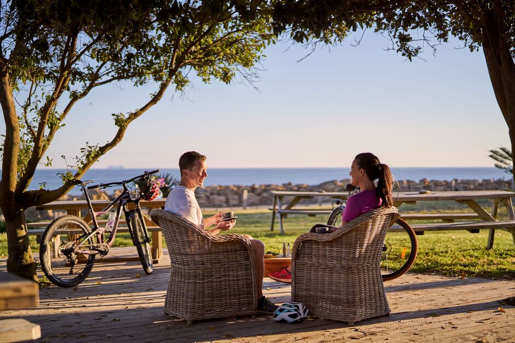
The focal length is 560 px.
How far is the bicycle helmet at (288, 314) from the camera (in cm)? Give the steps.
Opposite edges: (274, 311), (307, 315)
Real size ~ 24.5 cm
Size in the image = sqrt((307 - 274)**2 + (315 - 311)**2) = 33 px
Distance = focal length * real size / size in the image = 560 * 24.5 / 33 = 415.8 cm
